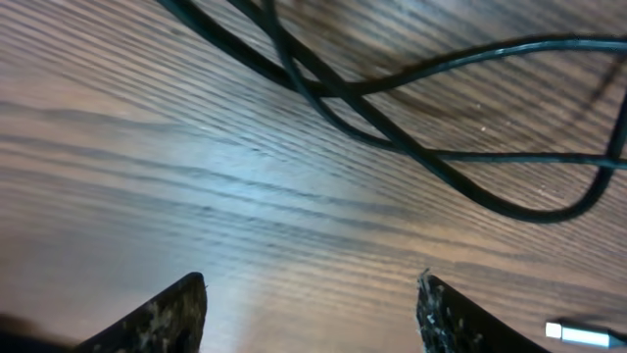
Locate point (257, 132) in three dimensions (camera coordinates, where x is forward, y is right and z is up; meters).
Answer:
(0.130, -0.023, 0.018)

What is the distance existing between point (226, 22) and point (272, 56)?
0.062 ft

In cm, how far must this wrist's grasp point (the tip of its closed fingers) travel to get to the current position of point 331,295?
9.4

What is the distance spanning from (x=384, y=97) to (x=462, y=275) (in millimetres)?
108

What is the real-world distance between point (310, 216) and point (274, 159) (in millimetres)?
34

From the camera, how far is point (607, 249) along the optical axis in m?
0.153

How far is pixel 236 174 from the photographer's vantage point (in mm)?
142

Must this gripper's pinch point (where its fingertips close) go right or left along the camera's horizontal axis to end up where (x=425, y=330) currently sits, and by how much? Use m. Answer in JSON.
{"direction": "right", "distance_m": 0.031}

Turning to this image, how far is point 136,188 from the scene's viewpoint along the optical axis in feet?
0.490

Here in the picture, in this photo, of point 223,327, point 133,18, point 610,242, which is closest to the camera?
point 133,18

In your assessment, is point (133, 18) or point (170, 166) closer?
point (133, 18)

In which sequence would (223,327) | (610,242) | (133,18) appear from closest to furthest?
(133,18), (610,242), (223,327)

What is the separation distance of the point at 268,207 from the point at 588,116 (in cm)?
13.4

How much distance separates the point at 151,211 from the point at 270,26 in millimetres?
106

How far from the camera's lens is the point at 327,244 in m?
0.162

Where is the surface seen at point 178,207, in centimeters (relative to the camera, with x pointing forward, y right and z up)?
(15.4, -6.6, -1.5)

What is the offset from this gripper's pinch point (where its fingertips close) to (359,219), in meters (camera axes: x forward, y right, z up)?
(0.056, 0.022, 0.014)

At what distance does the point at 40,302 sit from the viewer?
0.201 meters

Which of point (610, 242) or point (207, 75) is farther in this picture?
point (610, 242)

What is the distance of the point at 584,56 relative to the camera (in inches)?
4.26

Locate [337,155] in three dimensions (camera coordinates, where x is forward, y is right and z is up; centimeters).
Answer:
(13.4, 1.0, 0.9)

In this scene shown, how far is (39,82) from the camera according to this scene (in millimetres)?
124

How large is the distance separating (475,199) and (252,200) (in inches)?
4.00

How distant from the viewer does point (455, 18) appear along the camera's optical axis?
4.11 inches

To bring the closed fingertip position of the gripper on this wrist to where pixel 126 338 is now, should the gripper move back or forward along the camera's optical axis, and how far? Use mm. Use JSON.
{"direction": "back", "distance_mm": 38}

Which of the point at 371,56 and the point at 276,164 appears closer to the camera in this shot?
the point at 371,56

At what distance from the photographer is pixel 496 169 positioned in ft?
0.437
